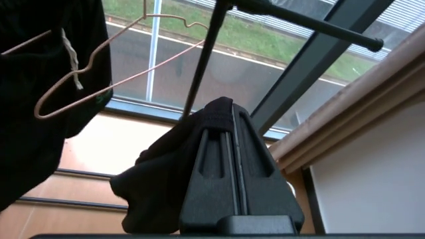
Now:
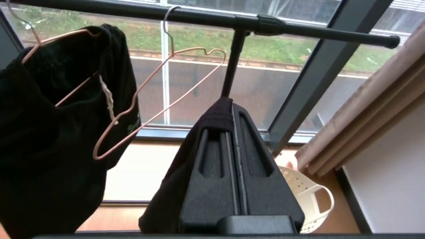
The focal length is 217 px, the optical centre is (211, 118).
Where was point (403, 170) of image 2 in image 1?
[363, 177]
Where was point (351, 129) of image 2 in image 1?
[324, 131]
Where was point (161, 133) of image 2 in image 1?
[137, 108]
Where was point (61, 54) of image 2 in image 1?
out of view
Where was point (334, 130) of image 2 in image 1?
[308, 130]
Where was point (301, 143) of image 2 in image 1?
[275, 138]
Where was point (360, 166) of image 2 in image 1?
[326, 168]
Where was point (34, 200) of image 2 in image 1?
out of view
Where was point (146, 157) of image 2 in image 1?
[117, 131]
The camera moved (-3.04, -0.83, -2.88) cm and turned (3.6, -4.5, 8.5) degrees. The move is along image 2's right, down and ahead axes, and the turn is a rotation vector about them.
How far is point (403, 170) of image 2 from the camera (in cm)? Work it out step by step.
Match in image 1: (363, 177)
Lens distortion: small
Without the rotation = (363, 177) rotated by (-3.6, 4.5, -8.5) degrees = (402, 170)
Disparity in x = 402 - 403 = -1 px, too small to triangulate
Estimated depth ≈ 101.8 cm
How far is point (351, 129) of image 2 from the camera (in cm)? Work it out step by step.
Match in image 1: (324, 131)
Lens distortion: small
Without the rotation = (324, 131) rotated by (-3.6, 4.5, -8.5) degrees = (349, 127)
Disparity in x = 349 - 351 = -2 px, too small to triangulate
Estimated depth ≈ 103.9 cm
